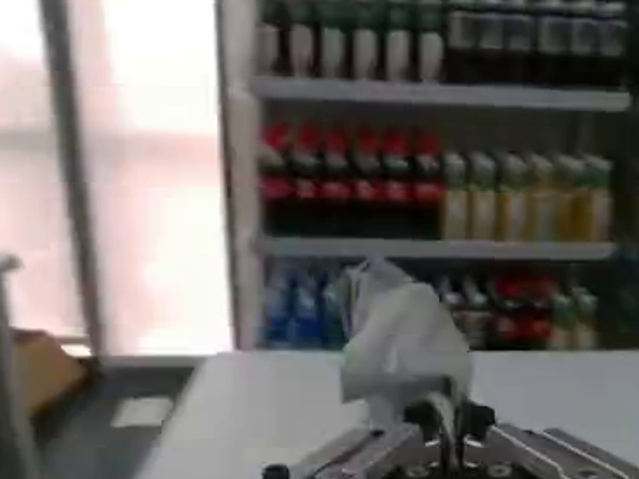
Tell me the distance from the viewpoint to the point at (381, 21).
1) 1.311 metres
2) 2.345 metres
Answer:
1)
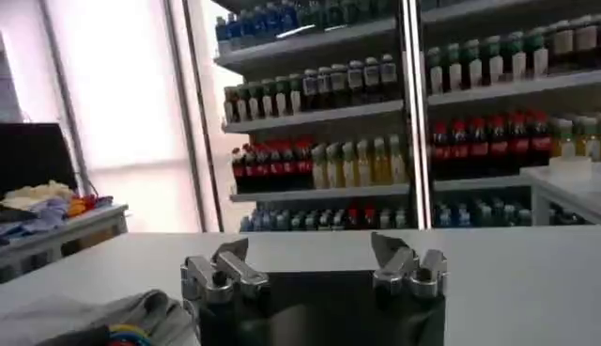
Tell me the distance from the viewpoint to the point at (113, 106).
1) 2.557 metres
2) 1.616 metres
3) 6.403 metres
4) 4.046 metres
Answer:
1)
